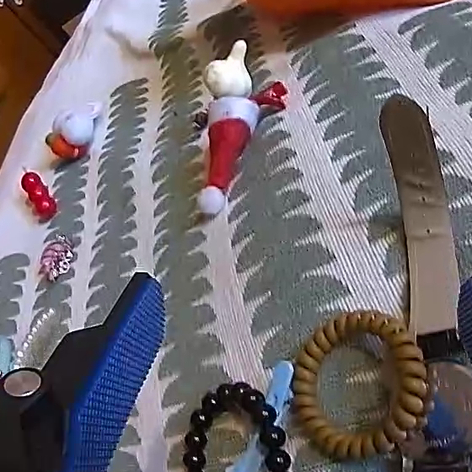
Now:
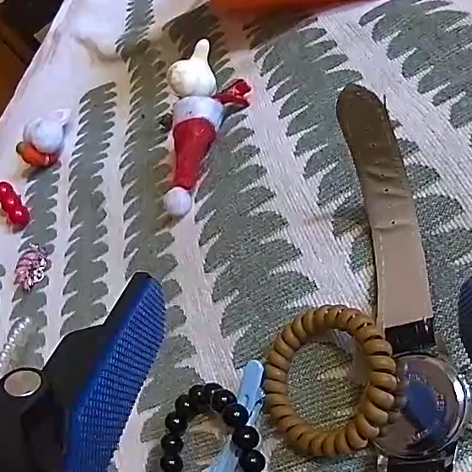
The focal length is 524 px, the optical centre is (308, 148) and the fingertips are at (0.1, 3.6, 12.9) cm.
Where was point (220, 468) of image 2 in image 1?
[244, 466]
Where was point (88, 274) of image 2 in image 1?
[116, 268]
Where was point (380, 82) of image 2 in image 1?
[417, 91]
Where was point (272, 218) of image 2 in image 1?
[307, 222]
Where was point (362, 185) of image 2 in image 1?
[399, 192]
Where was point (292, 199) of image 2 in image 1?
[327, 203]
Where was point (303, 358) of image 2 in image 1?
[333, 361]
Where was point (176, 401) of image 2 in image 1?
[202, 398]
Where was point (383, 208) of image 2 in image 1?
[418, 216]
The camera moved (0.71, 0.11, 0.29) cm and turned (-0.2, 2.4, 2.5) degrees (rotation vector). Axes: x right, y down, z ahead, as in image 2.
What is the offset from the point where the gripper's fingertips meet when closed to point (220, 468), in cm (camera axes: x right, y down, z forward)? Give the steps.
Same point in image 1: (244, 466)
Lens distortion: too large to triangulate
Depth by eye ~ 16.7 cm
Right of the camera ~ -3.3 cm
Down from the camera ~ 12.0 cm
From the fingertips = (right, down, depth) - fingertips = (-3.3, 12.0, 16.7) - (0.1, 3.6, 12.9) = (-3.4, 8.4, 3.8) cm
Between the fingers? no
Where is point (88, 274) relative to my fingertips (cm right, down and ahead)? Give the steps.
Same point in image 1: (116, 268)
Lens distortion: too large to triangulate
Depth by eye ~ 30.2 cm
Right of the camera ~ -13.8 cm
Down from the camera ~ 7.9 cm
From the fingertips = (right, down, depth) - fingertips = (-13.8, 7.9, 30.2) - (0.1, 3.6, 12.9) = (-13.9, 4.3, 17.3) cm
Between the fingers? no
